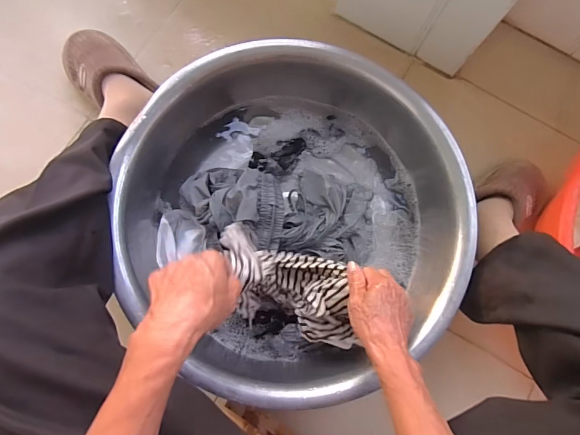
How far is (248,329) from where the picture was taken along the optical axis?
65.2cm

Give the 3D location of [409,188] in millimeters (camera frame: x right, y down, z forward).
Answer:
(225, -54, 717)

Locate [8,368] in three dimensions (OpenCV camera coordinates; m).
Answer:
(-0.258, 0.139, 0.349)

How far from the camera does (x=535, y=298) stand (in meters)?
0.50

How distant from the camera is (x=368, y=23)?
81.8cm

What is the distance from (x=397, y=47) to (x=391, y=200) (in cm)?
36.5

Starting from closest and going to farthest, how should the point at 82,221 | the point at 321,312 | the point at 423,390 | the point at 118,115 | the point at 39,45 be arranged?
1. the point at 423,390
2. the point at 82,221
3. the point at 321,312
4. the point at 118,115
5. the point at 39,45

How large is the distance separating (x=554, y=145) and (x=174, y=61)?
2.703ft

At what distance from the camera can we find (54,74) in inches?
30.57

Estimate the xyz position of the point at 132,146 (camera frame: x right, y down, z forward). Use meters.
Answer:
(-0.244, -0.109, 0.589)

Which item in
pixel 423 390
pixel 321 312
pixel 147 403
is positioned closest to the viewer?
pixel 147 403

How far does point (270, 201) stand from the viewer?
0.67 m

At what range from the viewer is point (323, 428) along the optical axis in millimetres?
681

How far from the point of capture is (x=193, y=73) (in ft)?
1.99

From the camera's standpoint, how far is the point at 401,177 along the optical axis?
719 mm

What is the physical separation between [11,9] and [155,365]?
93.9 cm

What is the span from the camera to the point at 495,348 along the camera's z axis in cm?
72.3

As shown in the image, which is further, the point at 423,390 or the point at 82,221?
the point at 82,221

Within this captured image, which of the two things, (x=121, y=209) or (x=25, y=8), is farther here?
(x=25, y=8)

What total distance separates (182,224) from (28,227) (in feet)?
0.94

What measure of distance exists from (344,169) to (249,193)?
0.20 m

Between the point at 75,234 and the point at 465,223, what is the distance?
56.8 cm

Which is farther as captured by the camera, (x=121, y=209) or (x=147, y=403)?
(x=121, y=209)
